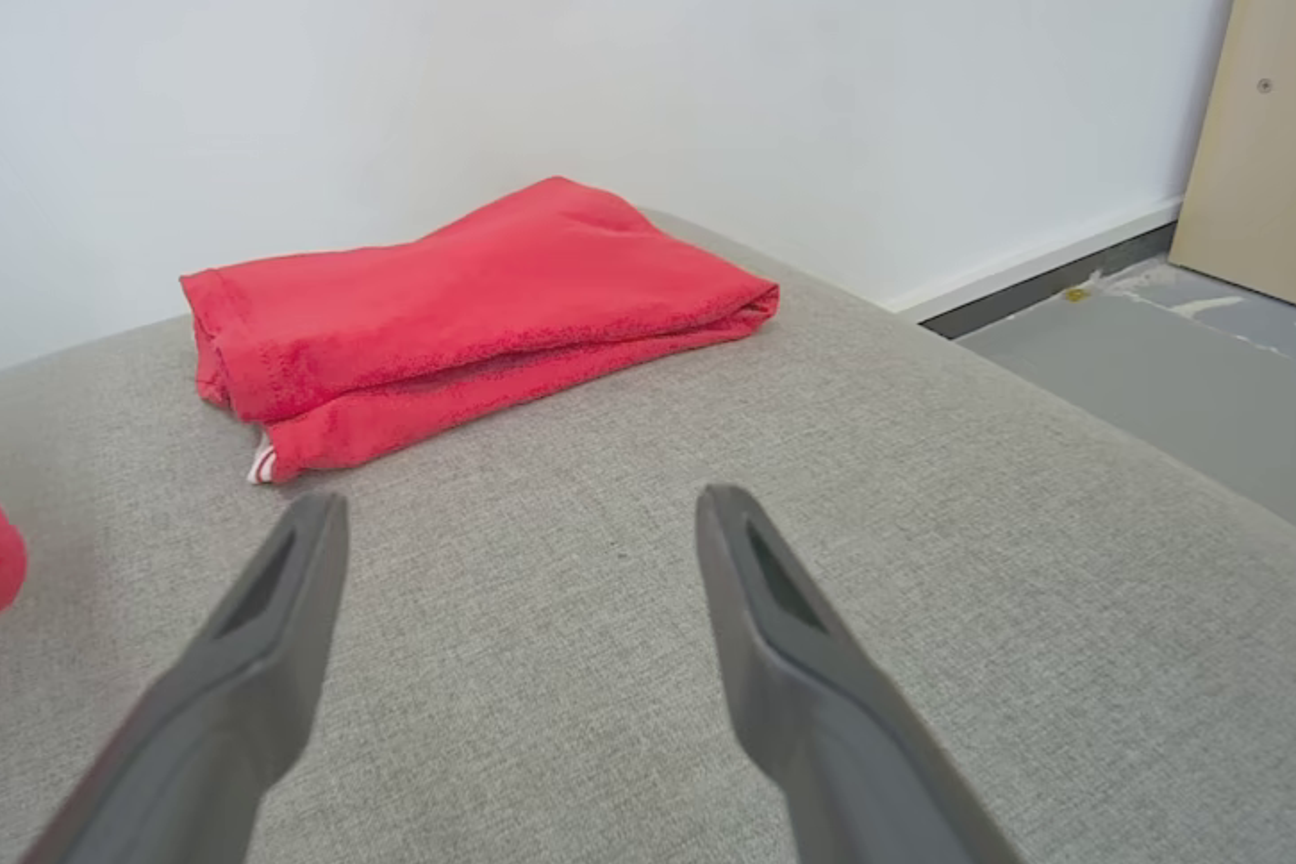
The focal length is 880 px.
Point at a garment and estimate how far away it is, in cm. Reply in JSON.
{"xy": [381, 341], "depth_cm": 29.4}
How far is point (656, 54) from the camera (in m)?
0.66
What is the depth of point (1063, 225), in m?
0.91
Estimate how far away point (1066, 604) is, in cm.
22.4
